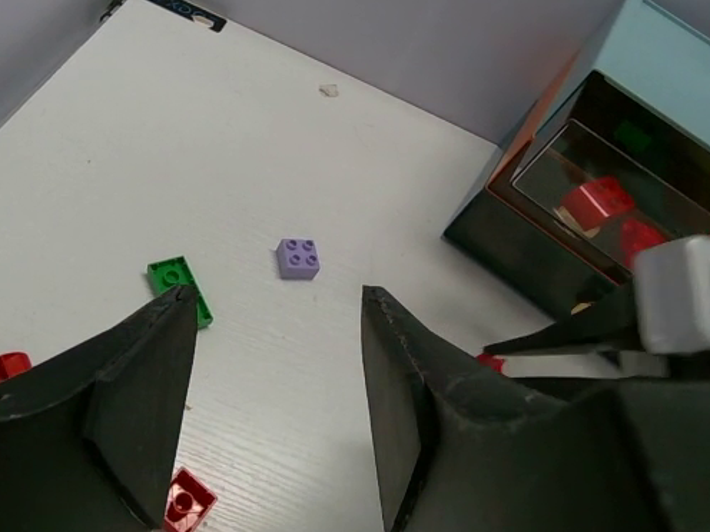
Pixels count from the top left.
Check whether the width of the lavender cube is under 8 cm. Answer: yep
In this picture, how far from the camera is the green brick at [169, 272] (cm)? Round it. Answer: It's about 46 cm away.
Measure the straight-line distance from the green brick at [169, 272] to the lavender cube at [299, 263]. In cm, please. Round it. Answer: 11 cm
